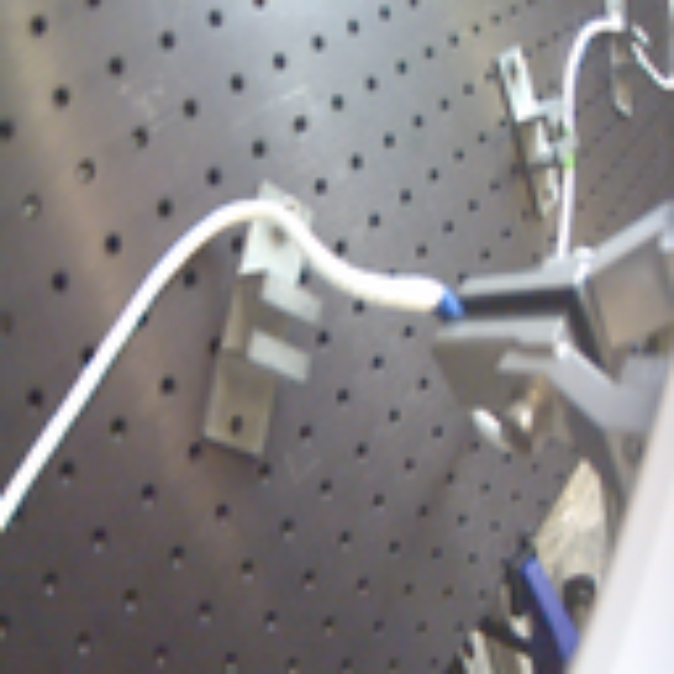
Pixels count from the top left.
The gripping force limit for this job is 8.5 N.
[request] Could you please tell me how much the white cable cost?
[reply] I'm sorry, but the cable's price can't be determined from this photo.
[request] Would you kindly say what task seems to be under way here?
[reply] A gripper appears to be handling a white cable, perhaps to route it through metal clips on a perforated board.
[request] depth of the surface at 397,65
I need it in inches. Leave out the unit.
[reply] 11.4
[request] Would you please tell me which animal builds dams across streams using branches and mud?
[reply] Beavers build dams across streams using branches and mud.
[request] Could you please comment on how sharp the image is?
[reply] The image is rather blurry and low in resolution, with soft edges throughout.
[request] Please identify which of the surface at 218,423 and the surface at 13,444 is nearest the camera.
[reply] surface at 13,444
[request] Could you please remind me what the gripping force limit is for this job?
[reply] 8.5 N.
[request] Tell me which of the surface at 18,144 and the metal clip fixture located at 260,329 is more distant from the lens.
[reply] metal clip fixture located at 260,329
